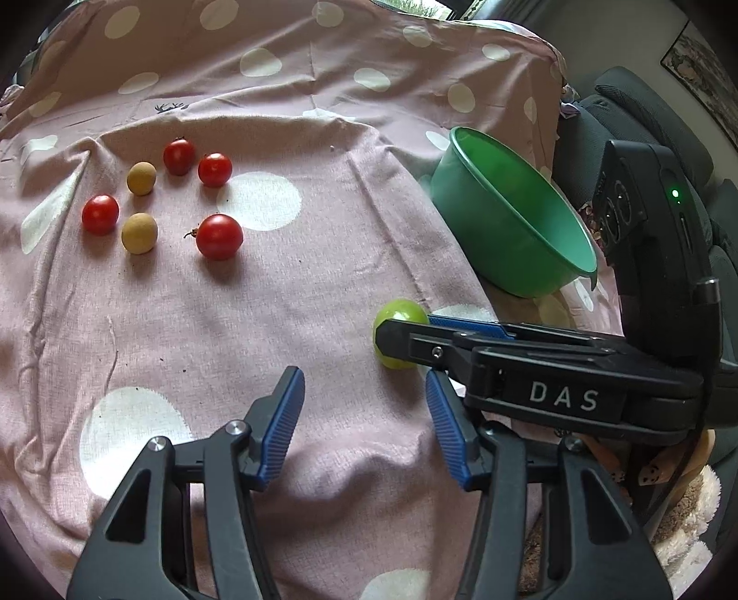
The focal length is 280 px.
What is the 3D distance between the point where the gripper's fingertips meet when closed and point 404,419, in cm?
3.7

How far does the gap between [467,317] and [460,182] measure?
0.110m

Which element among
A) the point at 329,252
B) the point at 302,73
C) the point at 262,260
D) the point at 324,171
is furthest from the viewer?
the point at 302,73

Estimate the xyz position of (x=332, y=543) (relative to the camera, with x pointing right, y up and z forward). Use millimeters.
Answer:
(-16, -105, 90)

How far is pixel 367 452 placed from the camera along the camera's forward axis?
4.08 inches

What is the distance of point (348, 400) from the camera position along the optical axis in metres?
0.144

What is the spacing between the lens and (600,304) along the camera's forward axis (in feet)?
1.356

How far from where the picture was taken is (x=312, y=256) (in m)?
0.186

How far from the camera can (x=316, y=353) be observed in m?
0.152

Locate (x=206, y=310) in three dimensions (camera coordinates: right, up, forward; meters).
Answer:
(-0.090, -0.005, 0.138)

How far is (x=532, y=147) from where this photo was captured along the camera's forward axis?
1.629 feet

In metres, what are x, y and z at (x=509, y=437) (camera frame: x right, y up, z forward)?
(0.042, -0.040, 0.070)

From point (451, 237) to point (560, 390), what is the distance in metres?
0.161

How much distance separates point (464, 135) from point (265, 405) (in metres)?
0.311

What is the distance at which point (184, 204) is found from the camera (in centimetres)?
16.6

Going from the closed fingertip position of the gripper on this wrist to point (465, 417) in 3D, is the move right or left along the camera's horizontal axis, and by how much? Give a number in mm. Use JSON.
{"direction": "right", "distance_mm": 31}

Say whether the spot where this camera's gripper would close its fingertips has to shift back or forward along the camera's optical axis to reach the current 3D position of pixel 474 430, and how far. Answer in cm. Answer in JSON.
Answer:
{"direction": "back", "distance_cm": 5.6}

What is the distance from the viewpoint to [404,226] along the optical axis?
0.212 metres

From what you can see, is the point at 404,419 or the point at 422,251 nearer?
the point at 404,419

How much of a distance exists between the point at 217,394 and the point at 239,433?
0.063 metres

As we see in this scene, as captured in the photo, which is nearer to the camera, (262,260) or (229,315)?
(229,315)

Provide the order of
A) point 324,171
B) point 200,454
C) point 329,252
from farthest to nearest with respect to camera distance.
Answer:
point 324,171 → point 329,252 → point 200,454

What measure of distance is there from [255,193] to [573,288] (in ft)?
1.440

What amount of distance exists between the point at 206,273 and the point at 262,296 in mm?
38

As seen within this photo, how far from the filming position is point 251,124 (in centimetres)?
19.9

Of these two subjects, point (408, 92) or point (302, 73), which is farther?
point (408, 92)

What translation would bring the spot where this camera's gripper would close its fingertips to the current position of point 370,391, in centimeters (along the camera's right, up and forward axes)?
(0.0, -1.5, 2.1)
